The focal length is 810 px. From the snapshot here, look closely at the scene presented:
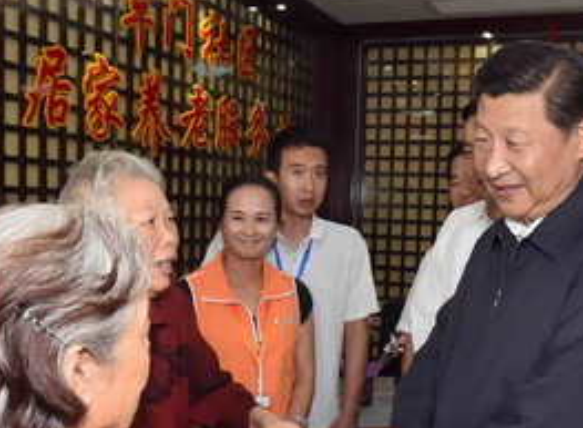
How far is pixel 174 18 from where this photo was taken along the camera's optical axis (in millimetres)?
3428

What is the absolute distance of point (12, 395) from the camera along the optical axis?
29.1 inches

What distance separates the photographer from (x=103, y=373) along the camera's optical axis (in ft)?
2.57

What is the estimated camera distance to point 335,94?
4.82 metres

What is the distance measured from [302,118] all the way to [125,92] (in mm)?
1641

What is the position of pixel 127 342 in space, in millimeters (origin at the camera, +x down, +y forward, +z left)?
(127, 807, 159)

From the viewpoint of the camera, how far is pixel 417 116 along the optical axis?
4701 millimetres

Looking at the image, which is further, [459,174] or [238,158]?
[238,158]

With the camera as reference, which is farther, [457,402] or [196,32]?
[196,32]

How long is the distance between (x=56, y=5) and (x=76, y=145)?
0.45 m

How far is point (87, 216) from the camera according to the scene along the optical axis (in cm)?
82

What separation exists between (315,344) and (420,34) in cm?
258

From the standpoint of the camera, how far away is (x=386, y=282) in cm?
480

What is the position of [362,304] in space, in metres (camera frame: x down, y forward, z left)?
(0.32, 2.77, -0.25)

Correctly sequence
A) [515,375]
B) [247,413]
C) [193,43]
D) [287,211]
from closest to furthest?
[515,375], [247,413], [287,211], [193,43]

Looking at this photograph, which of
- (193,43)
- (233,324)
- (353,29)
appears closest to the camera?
(233,324)

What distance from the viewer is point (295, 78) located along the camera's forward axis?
453 centimetres

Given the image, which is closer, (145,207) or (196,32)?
(145,207)

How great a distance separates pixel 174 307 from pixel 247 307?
447 mm

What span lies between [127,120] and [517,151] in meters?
1.99

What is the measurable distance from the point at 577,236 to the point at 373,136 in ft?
11.3

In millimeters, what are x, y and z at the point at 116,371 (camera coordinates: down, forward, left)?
(154, 799, 169)

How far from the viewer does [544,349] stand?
4.38 feet
